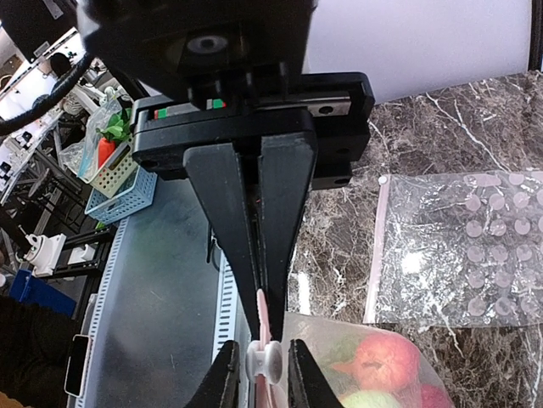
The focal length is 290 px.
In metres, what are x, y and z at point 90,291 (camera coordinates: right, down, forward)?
(-0.457, 0.229, 0.652)

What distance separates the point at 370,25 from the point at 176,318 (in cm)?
69.3

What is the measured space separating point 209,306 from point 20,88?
3.636 metres

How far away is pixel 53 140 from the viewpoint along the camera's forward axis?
2.945 meters

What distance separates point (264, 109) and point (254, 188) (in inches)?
1.16

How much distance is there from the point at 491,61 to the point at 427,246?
52.6cm

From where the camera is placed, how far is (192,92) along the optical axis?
6.5cm

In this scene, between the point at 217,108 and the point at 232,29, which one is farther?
the point at 217,108

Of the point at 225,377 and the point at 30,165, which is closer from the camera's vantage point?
the point at 225,377

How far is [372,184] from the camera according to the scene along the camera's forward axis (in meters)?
0.492

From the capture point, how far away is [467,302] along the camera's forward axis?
0.310 meters

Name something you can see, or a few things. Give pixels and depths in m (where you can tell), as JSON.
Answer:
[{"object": "slider", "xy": [273, 365]}, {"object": "pink zipper strip", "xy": [261, 304], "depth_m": 0.100}]

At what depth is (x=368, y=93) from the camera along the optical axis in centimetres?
10.4

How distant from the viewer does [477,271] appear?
12.77 inches

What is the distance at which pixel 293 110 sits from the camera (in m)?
0.101

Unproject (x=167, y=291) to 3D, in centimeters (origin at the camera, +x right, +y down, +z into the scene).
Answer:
(-19.1, 17.2, 54.2)

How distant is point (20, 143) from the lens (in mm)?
2374

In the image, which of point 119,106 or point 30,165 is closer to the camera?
point 119,106
